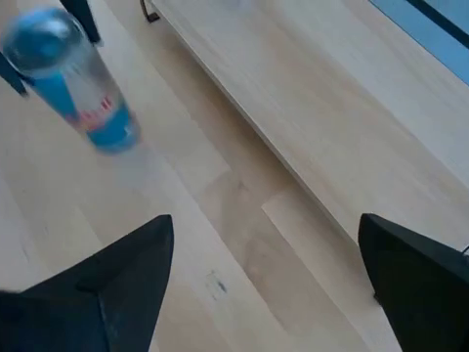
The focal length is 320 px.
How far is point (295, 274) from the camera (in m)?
0.28
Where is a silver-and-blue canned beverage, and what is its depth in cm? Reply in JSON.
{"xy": [47, 48], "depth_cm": 19.1}
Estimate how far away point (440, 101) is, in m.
0.30
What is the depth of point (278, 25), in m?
0.33
